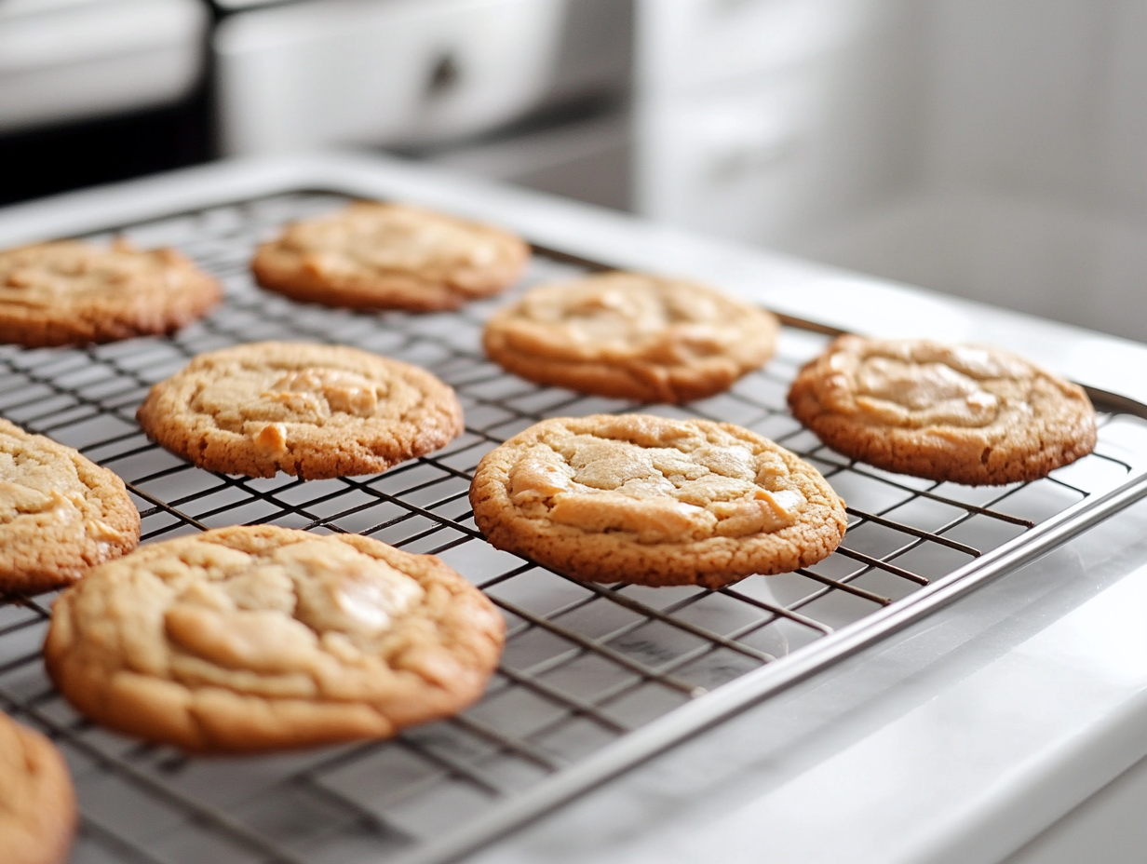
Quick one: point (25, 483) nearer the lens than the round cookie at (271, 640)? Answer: nope
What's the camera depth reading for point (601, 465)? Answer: Relative to the camera, point (601, 465) sits at a depth of 438 mm.
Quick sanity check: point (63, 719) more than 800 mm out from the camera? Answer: nope
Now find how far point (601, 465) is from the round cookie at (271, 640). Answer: The round cookie at (271, 640) and point (601, 465) sit about 102 mm from each other.
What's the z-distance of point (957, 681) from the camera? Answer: Looking through the camera, point (957, 681) is about 380 mm away.
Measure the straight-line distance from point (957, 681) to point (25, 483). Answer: Taking depth into account, point (957, 681) and point (25, 483) are 199 mm apart.
